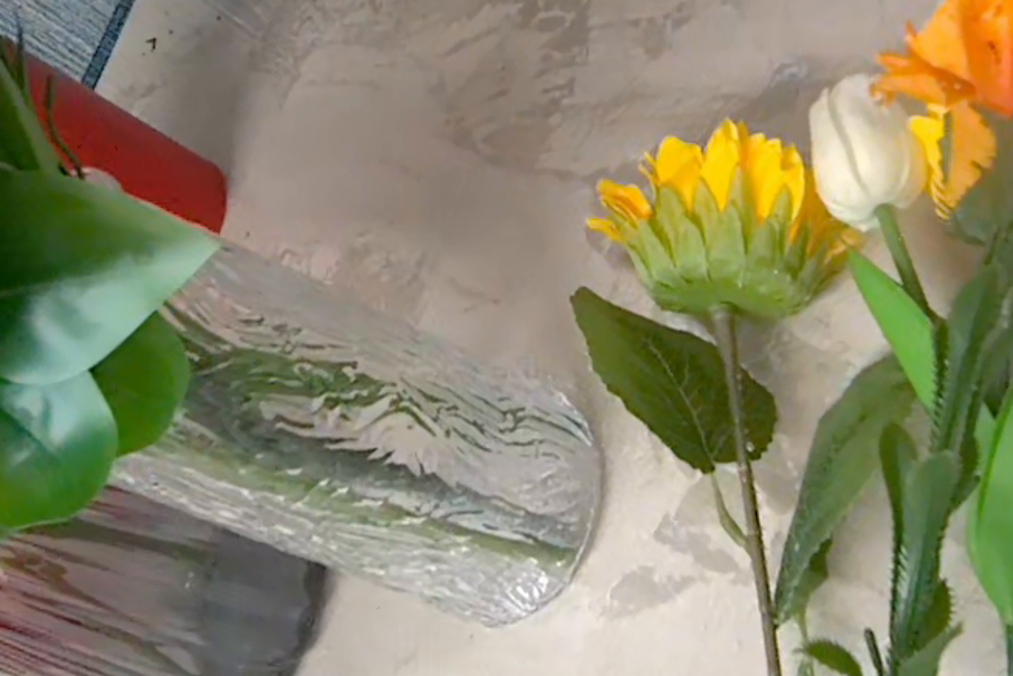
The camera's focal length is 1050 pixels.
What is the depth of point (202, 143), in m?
0.661
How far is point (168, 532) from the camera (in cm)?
38.9
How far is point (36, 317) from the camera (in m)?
0.220
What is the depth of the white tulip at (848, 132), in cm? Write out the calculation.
Real size ≈ 3.9 cm
Opposite edges: (825, 91), (891, 207)
Size in the image = √((891 − 825)² + (207 − 91)²) = 133 px
Depth = focal length × real size ÷ size in the image = 1050 × 3.9 ÷ 133 = 30.8 cm
